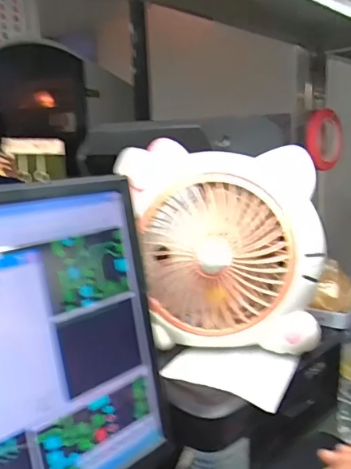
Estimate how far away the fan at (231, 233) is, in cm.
57.1
